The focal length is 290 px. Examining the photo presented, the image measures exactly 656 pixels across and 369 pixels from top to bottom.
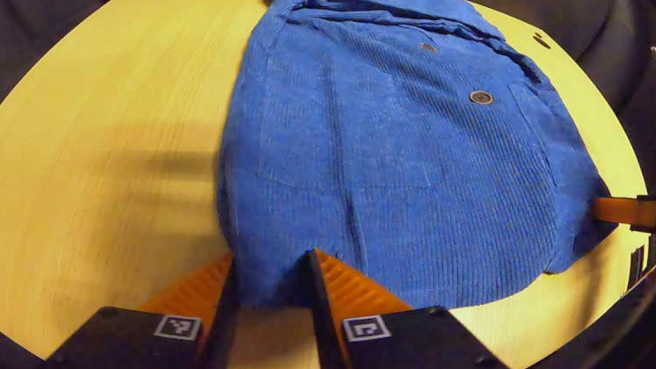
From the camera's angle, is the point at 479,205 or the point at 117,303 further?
the point at 479,205

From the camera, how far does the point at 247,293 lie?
130 millimetres

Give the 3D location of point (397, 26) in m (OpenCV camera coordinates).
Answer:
(0.096, -0.213, 0.287)

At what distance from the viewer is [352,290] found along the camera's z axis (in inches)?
4.20

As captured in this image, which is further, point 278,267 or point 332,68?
point 332,68

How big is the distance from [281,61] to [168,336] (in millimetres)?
244

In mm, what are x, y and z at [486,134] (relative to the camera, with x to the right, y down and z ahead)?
(135, -42, 205)

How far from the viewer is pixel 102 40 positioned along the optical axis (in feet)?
0.781

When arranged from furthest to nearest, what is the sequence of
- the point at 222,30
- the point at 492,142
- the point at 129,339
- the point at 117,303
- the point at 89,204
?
the point at 222,30 > the point at 492,142 > the point at 89,204 > the point at 117,303 > the point at 129,339

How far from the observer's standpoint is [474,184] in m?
0.187

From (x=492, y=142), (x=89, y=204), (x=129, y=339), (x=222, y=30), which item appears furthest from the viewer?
(x=222, y=30)

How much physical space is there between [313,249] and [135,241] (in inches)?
4.30

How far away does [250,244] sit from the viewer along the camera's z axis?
14.3 centimetres

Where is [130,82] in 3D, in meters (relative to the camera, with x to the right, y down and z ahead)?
(-0.188, -0.112, 0.205)

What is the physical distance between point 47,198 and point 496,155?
1.191 feet

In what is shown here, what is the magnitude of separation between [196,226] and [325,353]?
0.115 m

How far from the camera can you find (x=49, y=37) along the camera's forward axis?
347 mm

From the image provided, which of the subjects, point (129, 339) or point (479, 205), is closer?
point (129, 339)

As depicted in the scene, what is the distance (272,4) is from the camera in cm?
26.8

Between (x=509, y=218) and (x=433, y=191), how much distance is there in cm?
6.8

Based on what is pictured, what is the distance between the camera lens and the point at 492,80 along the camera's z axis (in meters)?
0.253

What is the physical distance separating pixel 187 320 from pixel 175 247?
0.089 m

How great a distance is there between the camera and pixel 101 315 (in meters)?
0.059
